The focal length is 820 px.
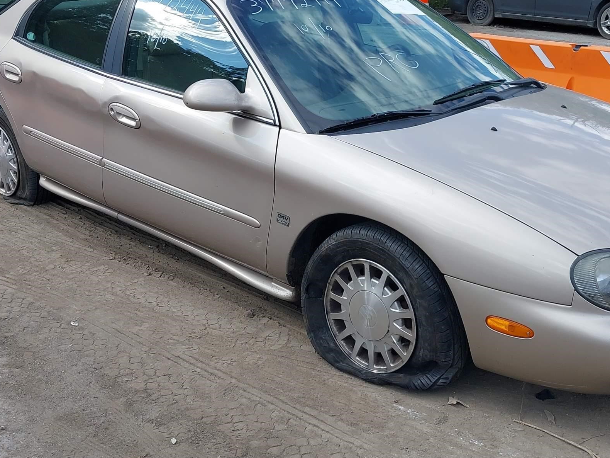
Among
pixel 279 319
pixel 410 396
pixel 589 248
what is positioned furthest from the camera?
pixel 279 319

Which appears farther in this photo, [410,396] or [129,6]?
[129,6]

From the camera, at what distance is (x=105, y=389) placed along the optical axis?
11.3 feet

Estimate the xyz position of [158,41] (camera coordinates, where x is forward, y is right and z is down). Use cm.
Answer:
(407, -73, -93)

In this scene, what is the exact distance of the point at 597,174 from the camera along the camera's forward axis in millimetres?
3231

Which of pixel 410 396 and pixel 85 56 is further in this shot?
pixel 85 56

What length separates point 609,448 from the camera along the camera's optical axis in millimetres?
3032

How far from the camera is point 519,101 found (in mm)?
3950

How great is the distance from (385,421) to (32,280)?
2180 millimetres

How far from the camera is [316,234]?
354 cm

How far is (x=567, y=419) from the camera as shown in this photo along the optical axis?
3211mm

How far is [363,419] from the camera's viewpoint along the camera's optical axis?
3208 millimetres

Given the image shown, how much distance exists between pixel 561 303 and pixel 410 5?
2229 millimetres

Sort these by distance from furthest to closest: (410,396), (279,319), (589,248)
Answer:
(279,319) > (410,396) > (589,248)

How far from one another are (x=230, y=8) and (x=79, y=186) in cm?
146

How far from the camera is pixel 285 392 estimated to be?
11.2 feet

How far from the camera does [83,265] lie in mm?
4593

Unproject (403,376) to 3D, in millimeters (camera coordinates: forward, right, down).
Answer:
(3310, 398, 591)

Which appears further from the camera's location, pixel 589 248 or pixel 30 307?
pixel 30 307

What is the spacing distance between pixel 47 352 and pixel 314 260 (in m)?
1.28

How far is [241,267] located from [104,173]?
1.01 meters

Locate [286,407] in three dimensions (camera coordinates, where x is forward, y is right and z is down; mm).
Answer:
(3296, -70, 707)

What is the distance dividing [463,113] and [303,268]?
39.7 inches
